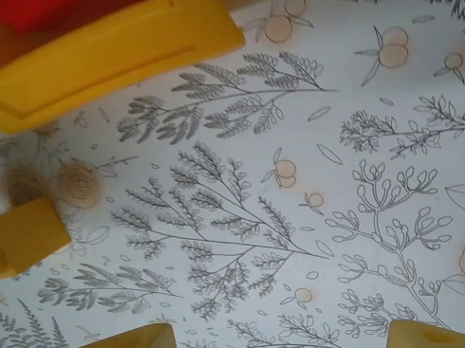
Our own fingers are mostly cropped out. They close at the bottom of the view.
### How far ahead of the fingertips is the orange-yellow rectangular plastic bin near [114, 50], measured along the gripper's pointing direction in metres?
Counting only the direction the gripper points, the orange-yellow rectangular plastic bin near [114, 50] is ahead of the jaw tips by 0.070 metres.

### Compute the lateral displacement of the orange-yellow rectangular plastic bin near [114, 50] from the center of the fingertips. I need it in metres.
The sideways correction needed to align the end effector with the orange-yellow rectangular plastic bin near [114, 50] is 0.058 metres to the left.

### Work out whether, in its camera frame, the gripper shifts up or down to point straight at the orange-yellow rectangular plastic bin near [114, 50].
Seen from the hand camera, aiming at the orange-yellow rectangular plastic bin near [114, 50] calls for a shift up.

